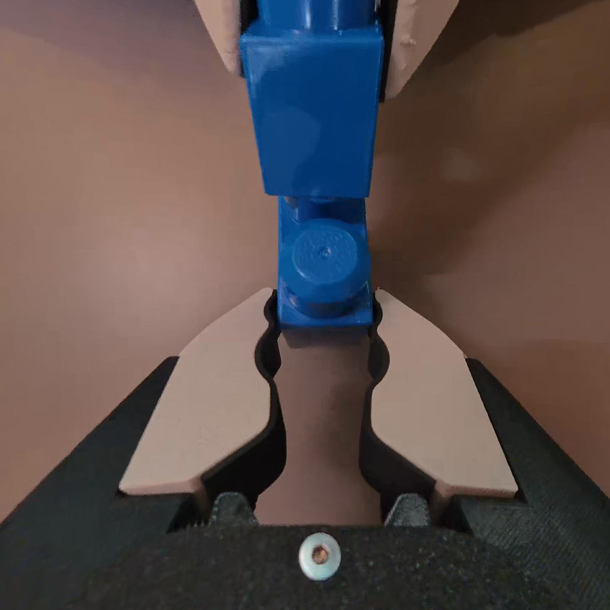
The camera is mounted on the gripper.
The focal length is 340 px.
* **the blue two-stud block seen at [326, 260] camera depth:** 9.4 centimeters
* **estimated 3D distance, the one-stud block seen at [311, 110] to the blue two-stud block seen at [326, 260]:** 3.7 centimeters
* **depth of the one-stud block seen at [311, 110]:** 8.6 centimeters
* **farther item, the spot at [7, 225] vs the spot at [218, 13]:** The spot at [7, 225]
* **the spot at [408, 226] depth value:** 19.3 centimeters
